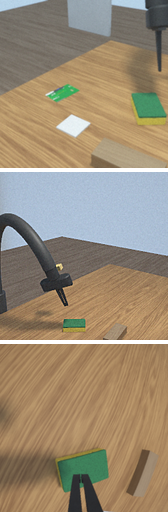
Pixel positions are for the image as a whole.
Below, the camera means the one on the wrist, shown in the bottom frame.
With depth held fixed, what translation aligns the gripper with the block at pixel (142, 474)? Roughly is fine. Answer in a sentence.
Shift 7in right and 3in down.
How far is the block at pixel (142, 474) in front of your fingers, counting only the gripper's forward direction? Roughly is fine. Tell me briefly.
5in or so.
